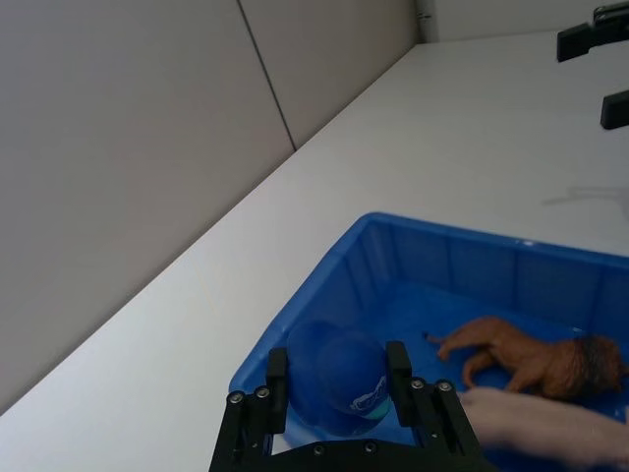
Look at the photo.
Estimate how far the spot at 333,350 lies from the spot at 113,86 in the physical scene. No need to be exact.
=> 0.35 m
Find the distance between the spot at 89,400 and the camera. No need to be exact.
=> 0.34 m
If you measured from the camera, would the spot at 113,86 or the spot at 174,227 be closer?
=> the spot at 113,86
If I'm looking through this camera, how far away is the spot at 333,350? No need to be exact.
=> 0.15 m
